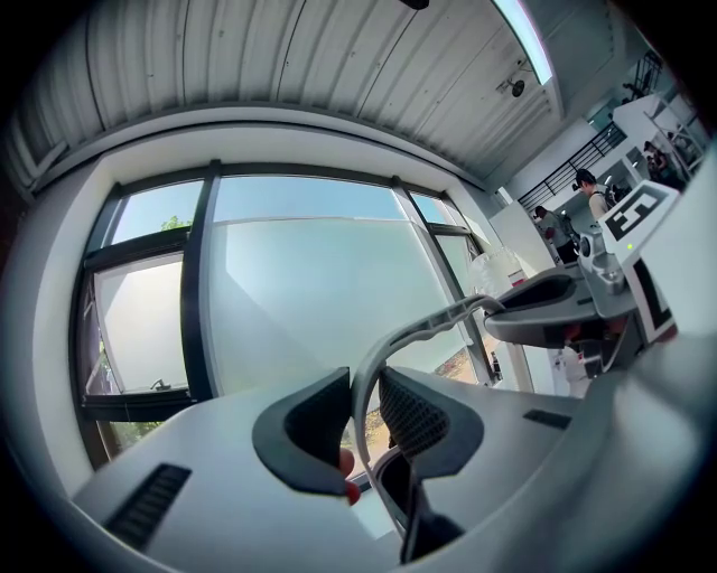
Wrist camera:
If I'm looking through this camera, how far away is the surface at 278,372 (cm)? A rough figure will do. 68 centimeters.
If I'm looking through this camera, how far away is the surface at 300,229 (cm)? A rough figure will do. 102 centimeters.
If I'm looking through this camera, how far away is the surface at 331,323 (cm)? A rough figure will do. 87 centimeters.
